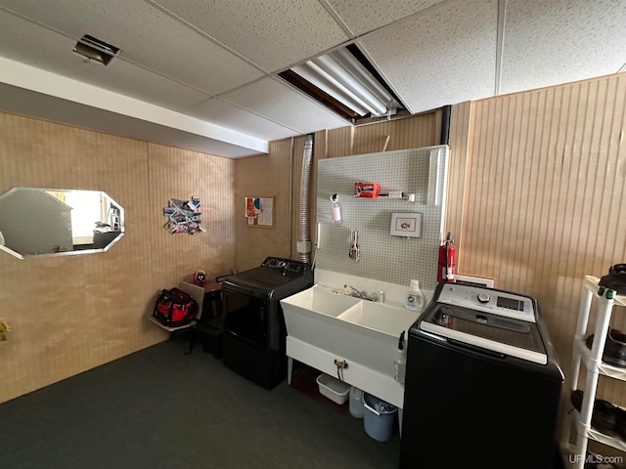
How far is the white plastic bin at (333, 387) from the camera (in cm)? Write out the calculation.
Edge pixels: (316, 379), (348, 397)
Physical size: about 31.3 cm
Size in the image = sqrt((348 - 316)^2 + (397 - 379)^2) = 37 px
Focal length: about 250 px
Distance from the camera = focal length * physical size / size in the image = 250 * 31.3 / 37 = 211.5 cm
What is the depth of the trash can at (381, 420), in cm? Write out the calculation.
Edge pixels: (378, 398), (378, 442)
Physical size: about 30.5 cm
Size in the image = 442 - 398 = 44 px
Distance from the camera = focal length * physical size / size in the image = 250 * 30.5 / 44 = 173.3 cm
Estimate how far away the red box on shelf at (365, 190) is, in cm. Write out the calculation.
Edge pixels: (354, 189), (380, 191)
Physical size: about 21.3 cm
Size in the image = sqrt((380 - 354)^2 + (191 - 189)^2) = 26 px
Distance from the camera = focal length * physical size / size in the image = 250 * 21.3 / 26 = 204.8 cm
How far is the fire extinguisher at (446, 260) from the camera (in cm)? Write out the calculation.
Edge pixels: (449, 232), (446, 281)
Physical size: about 35.3 cm
Size in the image = sqrt((449 - 446)^2 + (281 - 232)^2) = 49 px
Distance from the camera = focal length * physical size / size in the image = 250 * 35.3 / 49 = 180.1 cm
